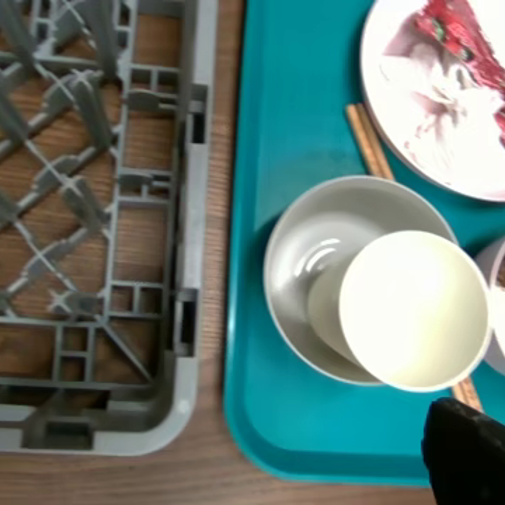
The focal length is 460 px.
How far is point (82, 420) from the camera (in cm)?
20.5
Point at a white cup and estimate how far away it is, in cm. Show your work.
Position in the image: (399, 299)
Edge pixels: (366, 368), (450, 242)
Size in pixels = √((450 - 366)² + (368 - 242)²) = 151 px
Actual size ≈ 7.4 cm
Depth = focal length × actual size / size in pixels = 460 × 7.4 / 151 = 22.5 cm
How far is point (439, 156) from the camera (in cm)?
31.6
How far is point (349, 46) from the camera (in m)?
0.332
